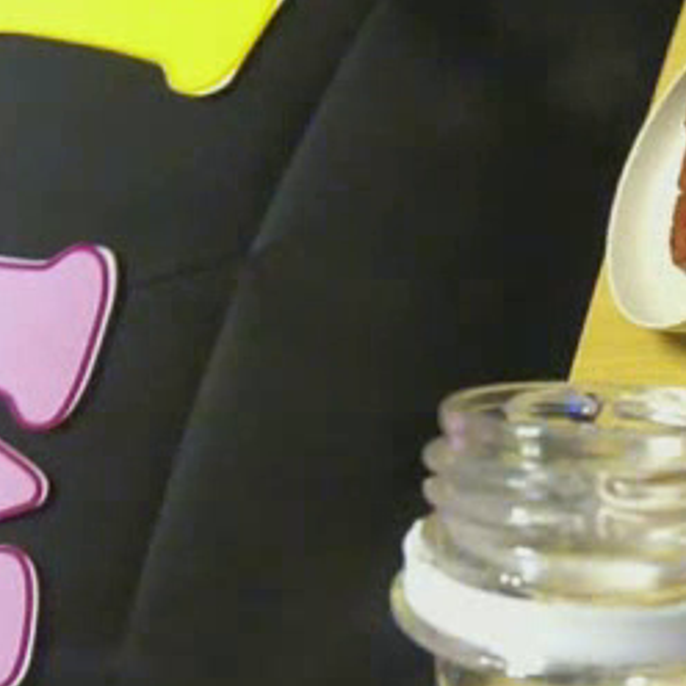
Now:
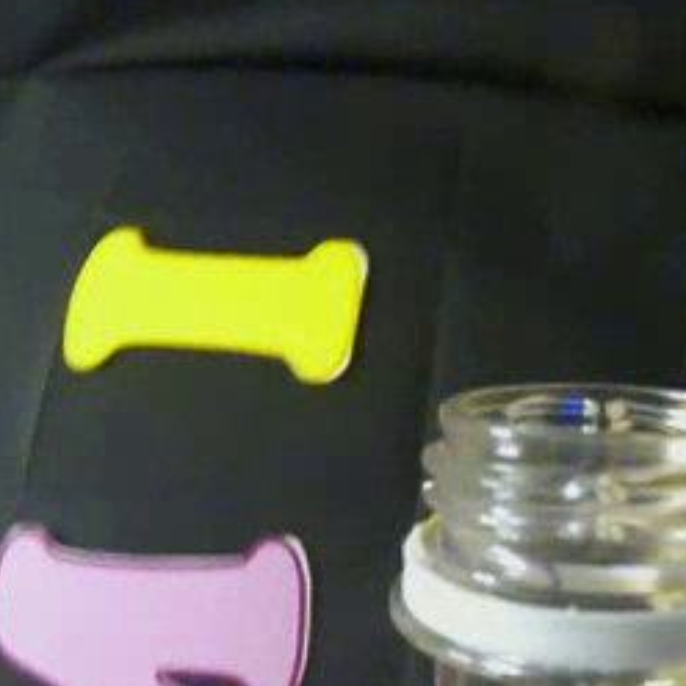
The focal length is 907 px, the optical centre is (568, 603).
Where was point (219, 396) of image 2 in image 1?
[79, 95]
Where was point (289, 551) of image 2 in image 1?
[99, 263]
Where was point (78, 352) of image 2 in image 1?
out of view
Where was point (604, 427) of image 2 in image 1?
moved
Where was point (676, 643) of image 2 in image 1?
moved
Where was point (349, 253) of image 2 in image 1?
out of view
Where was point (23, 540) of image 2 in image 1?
out of view
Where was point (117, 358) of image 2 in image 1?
out of view
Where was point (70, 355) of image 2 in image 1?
out of view
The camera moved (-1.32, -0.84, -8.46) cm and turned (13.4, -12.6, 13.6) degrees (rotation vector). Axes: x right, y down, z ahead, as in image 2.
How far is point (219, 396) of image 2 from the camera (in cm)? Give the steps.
Same point in image 1: (79, 95)
Lens distortion: too large to triangulate
Depth ≈ 75.7 cm
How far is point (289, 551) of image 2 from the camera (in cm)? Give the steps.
Same point in image 1: (99, 263)
Lens distortion: too large to triangulate
Depth ≈ 73.6 cm
